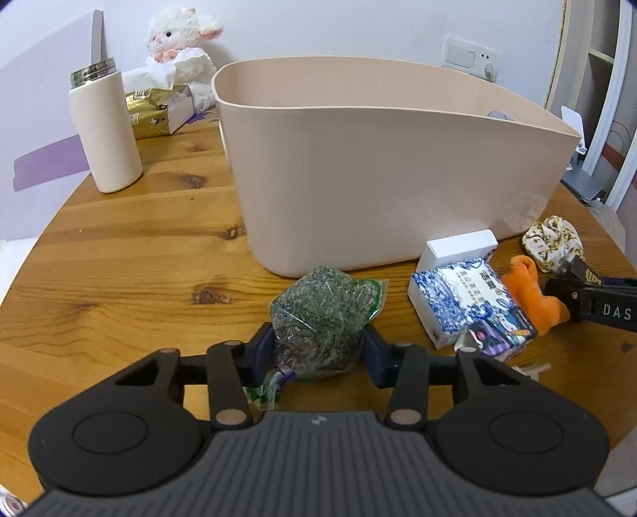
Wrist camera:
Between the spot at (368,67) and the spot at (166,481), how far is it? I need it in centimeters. 34.9 cm.
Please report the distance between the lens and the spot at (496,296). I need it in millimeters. 164 mm.
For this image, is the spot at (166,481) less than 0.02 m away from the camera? No.
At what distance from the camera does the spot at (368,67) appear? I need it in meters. 0.269 m.
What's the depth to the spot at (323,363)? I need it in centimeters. 13.3 cm.
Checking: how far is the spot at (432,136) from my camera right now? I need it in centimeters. 12.3 cm.
